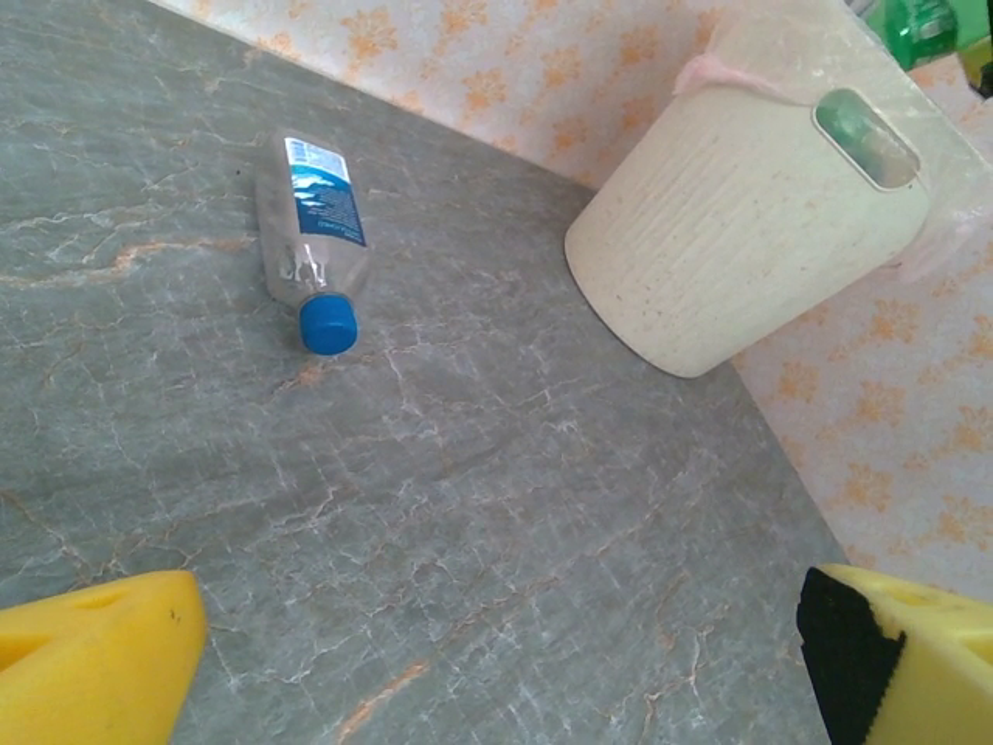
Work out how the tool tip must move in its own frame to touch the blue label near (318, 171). left by 0.111 metres, then up by 0.021 metres, then forward by 0.319 metres
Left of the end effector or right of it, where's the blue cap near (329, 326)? left
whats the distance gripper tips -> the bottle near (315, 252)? 0.281 metres
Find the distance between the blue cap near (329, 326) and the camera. 0.327 metres
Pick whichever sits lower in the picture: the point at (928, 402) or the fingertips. the fingertips
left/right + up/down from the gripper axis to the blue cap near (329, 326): left by 0.090 metres, then down by 0.048 metres
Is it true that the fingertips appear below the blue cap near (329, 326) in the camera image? yes
